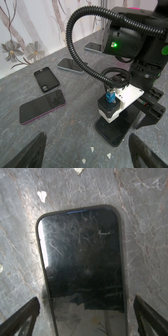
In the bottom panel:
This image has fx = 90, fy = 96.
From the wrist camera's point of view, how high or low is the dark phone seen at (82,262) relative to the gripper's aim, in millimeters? Shift 37 mm up to line up.
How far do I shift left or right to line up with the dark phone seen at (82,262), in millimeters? Close to 1 mm left.
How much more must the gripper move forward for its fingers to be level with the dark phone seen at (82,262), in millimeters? It's 11 mm.
